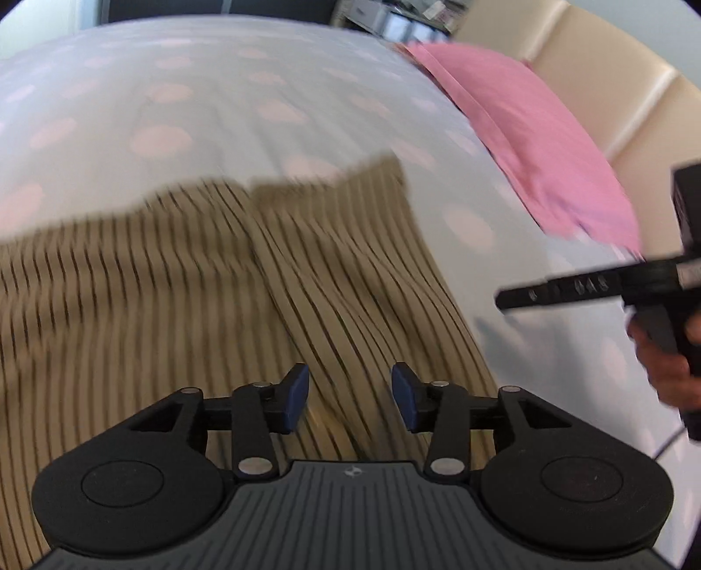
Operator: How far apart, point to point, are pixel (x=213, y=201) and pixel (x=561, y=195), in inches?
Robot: 22.0 inches
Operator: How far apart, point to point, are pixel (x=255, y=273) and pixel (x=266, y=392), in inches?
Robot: 5.6 inches
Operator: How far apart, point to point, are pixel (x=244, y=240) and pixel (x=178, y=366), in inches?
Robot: 4.3 inches
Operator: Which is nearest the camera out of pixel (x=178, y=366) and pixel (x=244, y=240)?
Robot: pixel (x=178, y=366)
